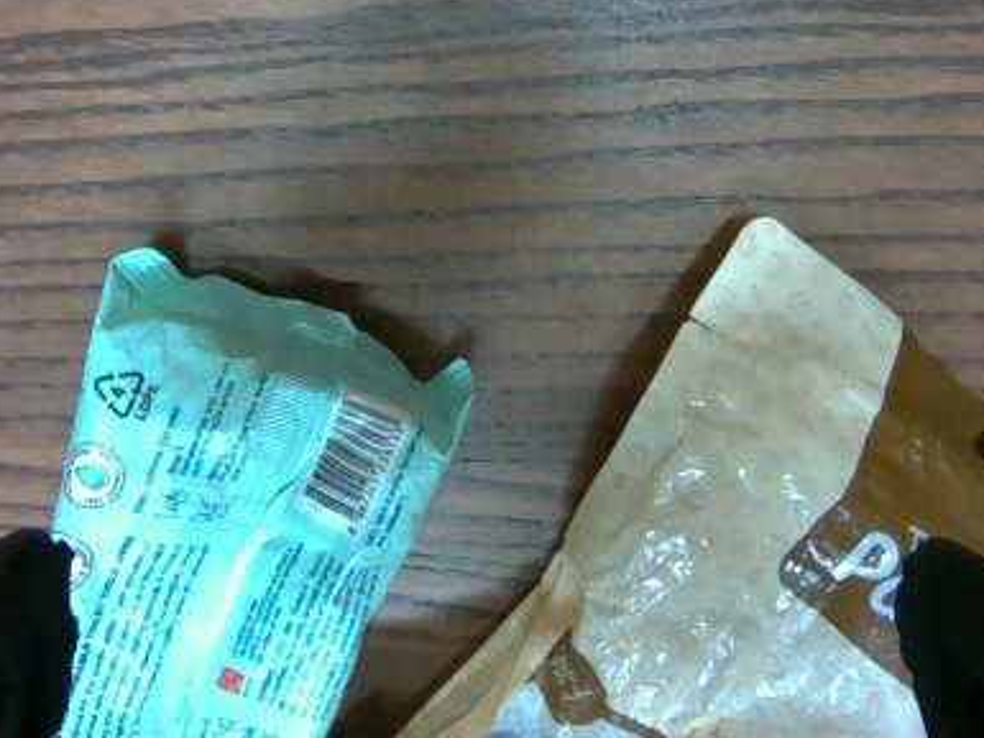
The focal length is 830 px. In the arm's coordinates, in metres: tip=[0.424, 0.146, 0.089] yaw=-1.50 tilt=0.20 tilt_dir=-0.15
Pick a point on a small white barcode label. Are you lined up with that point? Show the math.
Small white barcode label: pixel (371, 427)
Spot straight below the gripper: (486, 335)
Error right in the picture ≈ -0.023 m
Error up in the picture ≈ -0.012 m
Picture right, in the arm's axes = (cos(yaw), sin(yaw)) = (cos(-1.50), sin(-1.50)) = (0.071, -0.997)
Picture up, in the arm's axes = (-sin(yaw), cos(yaw)) = (0.997, 0.071)
Move = error right × picture right + error up × picture up = -0.023 × (0.071, -0.997) + (-0.012) × (0.997, 0.071) = (-0.014, 0.022) m
Goal = tip + move = (0.424, 0.146) + (-0.014, 0.022) = (0.410, 0.168) m
Length of the move = √((-0.014)² + 0.022²) = 0.026 m
Lined up (within 0.02 m)? 0.026 ≥ 0.02, so no
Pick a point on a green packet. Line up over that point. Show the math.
Green packet: pixel (264, 435)
Spot straight below the gripper: (486, 335)
Error right in the picture ≈ -0.044 m
Error up in the picture ≈ -0.014 m
Picture right, in the arm's axes = (cos(yaw), sin(yaw)) = (cos(-1.50), sin(-1.50)) = (0.071, -0.997)
Picture up, in the arm's axes = (-sin(yaw), cos(yaw)) = (0.997, 0.071)
Move = error right × picture right + error up × picture up = -0.044 × (0.071, -0.997) + (-0.014) × (0.997, 0.071) = (-0.017, 0.043) m
Goal = tip + move = (0.424, 0.146) + (-0.017, 0.043) = (0.407, 0.189) m
Length of the move = √((-0.017)² + 0.043²) = 0.046 m
Lined up already (within 0.02 m)? 0.046 ≥ 0.02, so no
